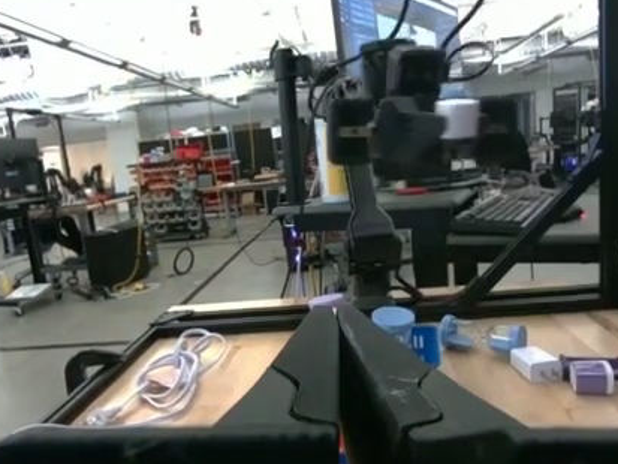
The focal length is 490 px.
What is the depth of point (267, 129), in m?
5.33
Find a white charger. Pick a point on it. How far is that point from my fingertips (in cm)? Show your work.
Where the fingertips would meet: at (339, 325), depth ~ 11.0 cm
White charger: at (534, 362), depth ~ 53.4 cm
Ahead = object depth - fingertip depth = 53.4 - 11.0 = 42.4 cm
Right of the fingertips ~ 25.6 cm
Down from the fingertips ~ 11.6 cm
Distance = sqrt(ahead**2 + right**2 + down**2) = sqrt(42.4**2 + 25.6**2 + 11.6**2) = 50.9 cm
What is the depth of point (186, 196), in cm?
535.7
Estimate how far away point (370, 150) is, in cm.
47.8
